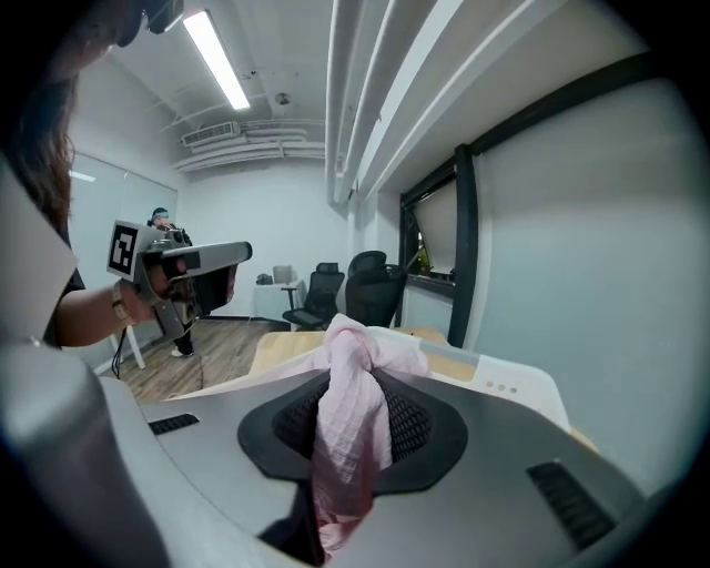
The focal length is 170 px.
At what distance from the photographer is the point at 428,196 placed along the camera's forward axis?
1.337 metres

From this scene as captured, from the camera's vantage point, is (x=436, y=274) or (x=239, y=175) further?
(x=239, y=175)

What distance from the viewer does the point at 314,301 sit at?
7.404 feet

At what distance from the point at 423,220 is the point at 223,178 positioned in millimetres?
3289

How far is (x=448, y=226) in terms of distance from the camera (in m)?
1.247

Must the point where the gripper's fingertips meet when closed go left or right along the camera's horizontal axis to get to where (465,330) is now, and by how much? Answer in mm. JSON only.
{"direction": "right", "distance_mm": 693}

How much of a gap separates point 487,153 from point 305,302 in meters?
2.427

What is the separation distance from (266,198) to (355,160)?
184.0 cm

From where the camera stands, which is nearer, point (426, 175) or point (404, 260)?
point (426, 175)

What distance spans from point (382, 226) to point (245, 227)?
87.81 inches

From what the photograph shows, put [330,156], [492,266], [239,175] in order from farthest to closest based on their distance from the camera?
[239,175]
[330,156]
[492,266]

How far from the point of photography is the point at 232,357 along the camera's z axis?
1.504m

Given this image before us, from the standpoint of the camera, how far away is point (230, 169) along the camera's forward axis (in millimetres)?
2167

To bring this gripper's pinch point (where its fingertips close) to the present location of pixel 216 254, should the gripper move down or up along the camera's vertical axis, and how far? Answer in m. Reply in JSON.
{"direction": "up", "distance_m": 0.089}

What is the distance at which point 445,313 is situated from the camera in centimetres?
119.1

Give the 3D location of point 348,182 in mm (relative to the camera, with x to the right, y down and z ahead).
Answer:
(-74, -1213, 1784)

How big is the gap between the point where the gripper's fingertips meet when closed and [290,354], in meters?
0.536

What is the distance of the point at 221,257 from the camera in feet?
0.545

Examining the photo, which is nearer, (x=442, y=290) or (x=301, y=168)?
(x=442, y=290)

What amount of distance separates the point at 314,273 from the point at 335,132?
1795 millimetres

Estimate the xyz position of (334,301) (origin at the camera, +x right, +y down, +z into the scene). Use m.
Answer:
(-0.258, 0.197, 2.054)

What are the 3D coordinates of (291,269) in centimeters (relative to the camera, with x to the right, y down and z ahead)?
(-97.5, -24.9, 244.4)

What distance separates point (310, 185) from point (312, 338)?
8.712 ft

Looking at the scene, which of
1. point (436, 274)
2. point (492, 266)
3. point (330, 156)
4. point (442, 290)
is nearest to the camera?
point (492, 266)

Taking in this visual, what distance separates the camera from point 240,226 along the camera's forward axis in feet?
7.783

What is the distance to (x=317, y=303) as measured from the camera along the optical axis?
2.227 metres

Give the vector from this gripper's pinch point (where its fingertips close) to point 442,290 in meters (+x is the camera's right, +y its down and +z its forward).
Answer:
(0.617, -0.020, 0.988)
